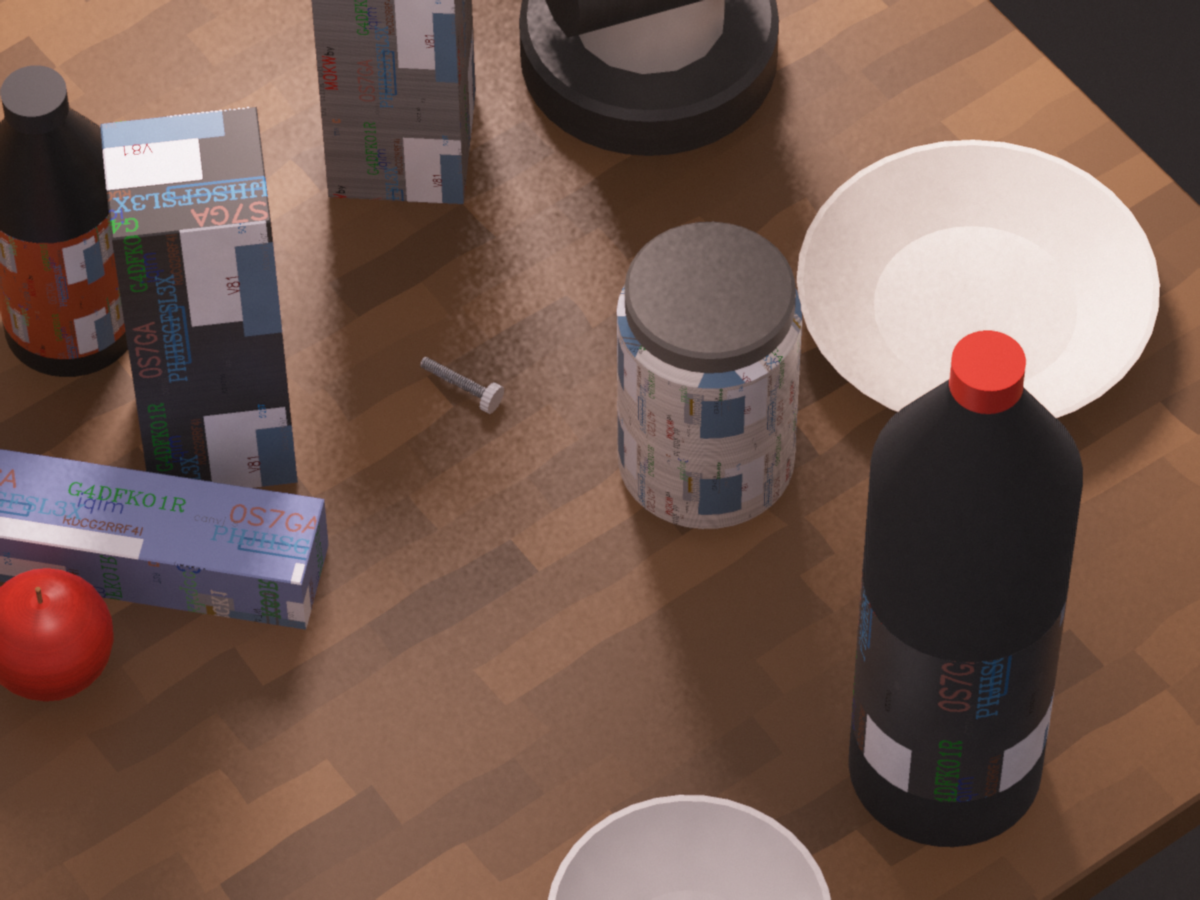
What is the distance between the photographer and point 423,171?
228.2cm

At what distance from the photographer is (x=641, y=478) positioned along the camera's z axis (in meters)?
2.173

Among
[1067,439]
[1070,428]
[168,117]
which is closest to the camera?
[1067,439]

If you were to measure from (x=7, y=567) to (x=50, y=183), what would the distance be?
18.0 cm

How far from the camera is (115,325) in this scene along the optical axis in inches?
87.70

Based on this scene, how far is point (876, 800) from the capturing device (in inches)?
82.16

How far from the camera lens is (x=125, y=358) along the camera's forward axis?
7.379 ft

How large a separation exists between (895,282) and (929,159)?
6.7 cm

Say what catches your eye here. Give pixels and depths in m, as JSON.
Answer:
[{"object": "box", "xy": [200, 296], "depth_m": 2.078}]

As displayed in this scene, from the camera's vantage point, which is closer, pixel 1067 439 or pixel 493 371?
pixel 1067 439

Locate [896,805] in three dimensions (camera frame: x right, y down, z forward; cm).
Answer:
(13.2, 15.8, 207.7)

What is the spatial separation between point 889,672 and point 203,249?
354 mm

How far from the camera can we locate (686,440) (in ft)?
6.978

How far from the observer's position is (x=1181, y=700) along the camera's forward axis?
213.5cm

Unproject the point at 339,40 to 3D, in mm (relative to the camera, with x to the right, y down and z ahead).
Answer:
(-123, -193, 2204)

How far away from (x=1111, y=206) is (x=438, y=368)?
33.8 centimetres

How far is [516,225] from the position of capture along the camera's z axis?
229.4 centimetres

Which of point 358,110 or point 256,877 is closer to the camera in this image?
point 256,877
